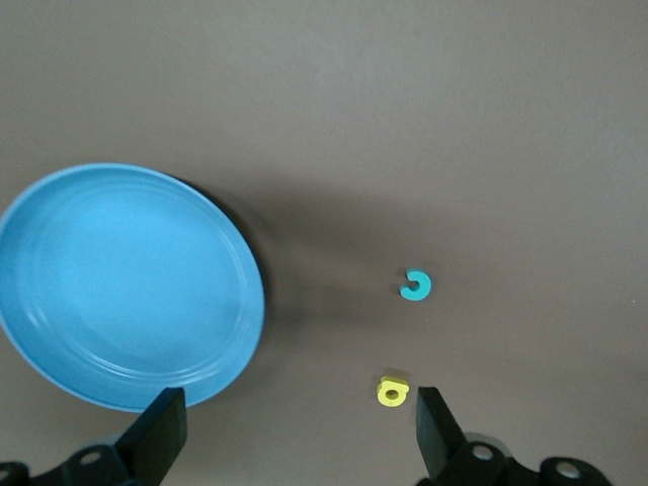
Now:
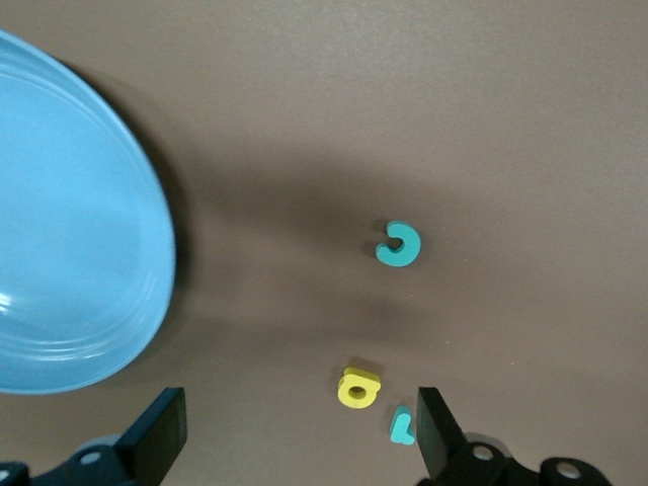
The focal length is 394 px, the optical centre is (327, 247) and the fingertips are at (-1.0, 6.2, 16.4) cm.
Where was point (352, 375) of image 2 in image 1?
[387, 382]
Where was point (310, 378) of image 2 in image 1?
[356, 386]
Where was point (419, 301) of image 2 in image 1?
[433, 323]
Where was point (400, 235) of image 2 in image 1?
[416, 278]
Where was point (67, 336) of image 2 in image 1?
[175, 368]
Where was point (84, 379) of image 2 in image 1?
[193, 398]
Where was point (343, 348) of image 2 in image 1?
[379, 362]
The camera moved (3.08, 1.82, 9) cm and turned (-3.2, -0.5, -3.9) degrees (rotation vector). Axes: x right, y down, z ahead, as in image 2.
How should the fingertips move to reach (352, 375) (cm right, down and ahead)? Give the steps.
In image 1: (387, 382)
Lens distortion: small
Corrected for the turn = (387, 382) rotated by (3.2, 0.5, 3.9) degrees = (381, 362)
Disparity in x = 381 − 352 = 29 px
Pixels from centre = 381 − 327 = 54 px
Depth = (focal length × move right − pixels from centre × move ahead) / disparity = (394 × 3.08 − 54 × 9) / 29 = (1213.52 − 486) / 29 = 727.52 / 29 = 25.1 cm
Right of the camera = (x − centre x) × depth / focal length = (352 − 327) × 25.1 / 394 = 1.6 cm
Down from the camera = (y − centre y) × depth / focal length = (375 − 247) × 25.1 / 394 = 8.2 cm
From the fingertips = (right, down, depth) − fingertips = (1.6, 8.2, 25.1) − (-1.0, 6.2, 16.4) = (2.6, 2.0, 8.7) cm
If I closed now, would that point be between the fingertips? no
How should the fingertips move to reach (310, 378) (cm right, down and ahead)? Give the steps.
In image 1: (356, 386)
Lens distortion: small
Corrected for the turn = (356, 386) rotated by (3.2, 0.5, 3.9) degrees = (350, 364)
Disparity in x = 350 − 310 = 40 px
Pixels from centre = 350 − 327 = 23 px
Depth = (focal length × move right − pixels from centre × move ahead) / disparity = (394 × 3.08 − 23 × 9) / 40 = (1213.52 − 207) / 40 = 1006.52 / 40 = 25.2 cm
Right of the camera = (x − centre x) × depth / focal length = (310 − 327) × 25.2 / 394 = -1.1 cm
Down from the camera = (y − centre y) × depth / focal length = (378 − 247) × 25.2 / 394 = 8.4 cm
From the fingertips = (right, down, depth) − fingertips = (-1.1, 8.4, 25.2) − (-1.0, 6.2, 16.4) = (-0.1, 2.2, 8.8) cm
If I closed now, would that point be between the fingertips? no
